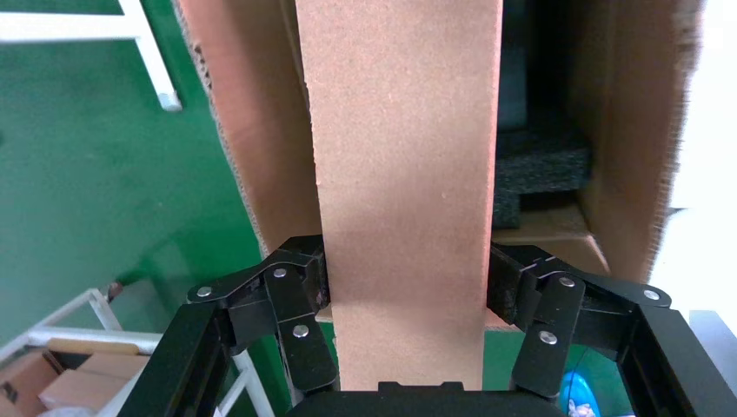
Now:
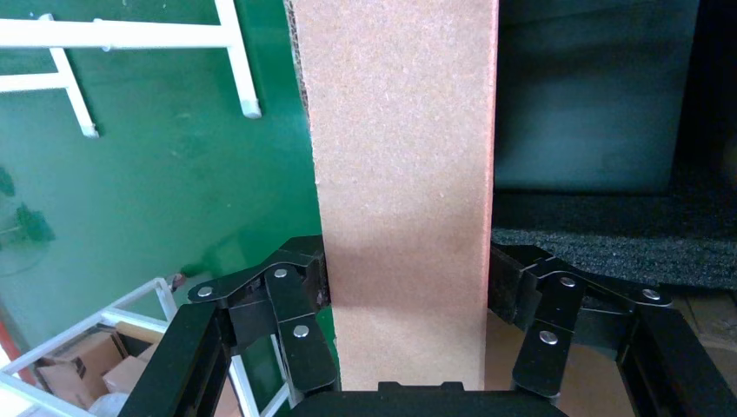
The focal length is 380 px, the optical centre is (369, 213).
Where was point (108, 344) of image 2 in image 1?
[40, 363]
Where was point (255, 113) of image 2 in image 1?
[175, 105]
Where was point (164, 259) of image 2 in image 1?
[96, 268]
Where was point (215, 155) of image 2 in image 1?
[136, 153]
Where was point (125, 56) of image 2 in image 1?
[17, 53]
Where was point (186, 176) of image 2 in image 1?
[108, 179]
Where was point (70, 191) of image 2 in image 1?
out of view
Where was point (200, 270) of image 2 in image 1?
[138, 277]
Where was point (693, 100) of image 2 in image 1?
[544, 53]
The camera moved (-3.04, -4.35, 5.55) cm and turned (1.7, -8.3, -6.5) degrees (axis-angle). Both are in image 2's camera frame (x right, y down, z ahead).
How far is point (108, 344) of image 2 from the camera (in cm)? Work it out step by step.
Match in image 1: (40, 363)
Lens distortion: small
With the camera's turn undone = (40, 363) rotated by (-1.7, 8.3, 6.5) degrees = (110, 328)
Disparity in y = 328 − 344 = -16 px
Pixels from centre = 328 − 213 = 115 px
Depth = (focal length × move down − pixels from centre × move ahead) ÷ disparity = (380 × (-4.35) − 115 × 5.55) ÷ (-16) = (-1653 − 638.25) ÷ (-16) = -2291.25 ÷ (-16) = 143.2 cm
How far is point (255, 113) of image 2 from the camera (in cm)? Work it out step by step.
Match in image 1: (175, 105)
Lens distortion: small
With the camera's turn undone = (175, 105) rotated by (-1.7, 8.3, 6.5) degrees = (253, 106)
Disparity in y = 106 − 113 = -7 px, too small to triangulate
Estimated depth ≈ 133.1 cm
